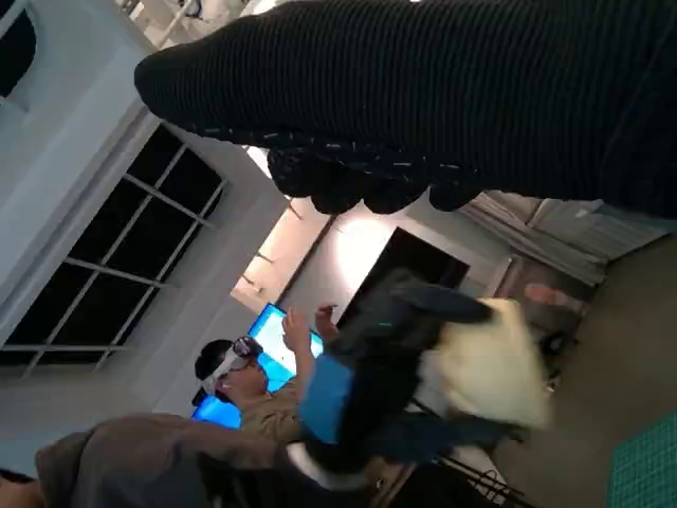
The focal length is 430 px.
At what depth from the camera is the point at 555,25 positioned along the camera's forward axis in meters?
0.07

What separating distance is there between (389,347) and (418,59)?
7.08 inches

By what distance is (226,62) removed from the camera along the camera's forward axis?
79 mm

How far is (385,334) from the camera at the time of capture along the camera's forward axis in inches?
9.02

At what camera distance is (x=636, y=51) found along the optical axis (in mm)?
61

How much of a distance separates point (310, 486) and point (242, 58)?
247 millimetres

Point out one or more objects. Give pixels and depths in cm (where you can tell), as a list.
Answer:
- bun (487, 360): 21.4 cm
- headset (248, 347)
- glove (423, 95): 7.1 cm

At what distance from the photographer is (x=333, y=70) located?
73 millimetres

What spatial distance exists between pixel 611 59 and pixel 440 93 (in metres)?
0.03

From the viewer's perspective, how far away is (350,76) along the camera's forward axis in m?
0.07

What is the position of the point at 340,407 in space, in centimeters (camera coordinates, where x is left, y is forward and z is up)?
(-0.1, 22.3, -8.2)

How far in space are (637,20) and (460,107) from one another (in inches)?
1.03

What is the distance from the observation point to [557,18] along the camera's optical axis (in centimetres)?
6.6

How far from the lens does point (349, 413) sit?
225 mm

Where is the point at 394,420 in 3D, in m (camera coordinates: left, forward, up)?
(-0.032, 0.237, -0.094)
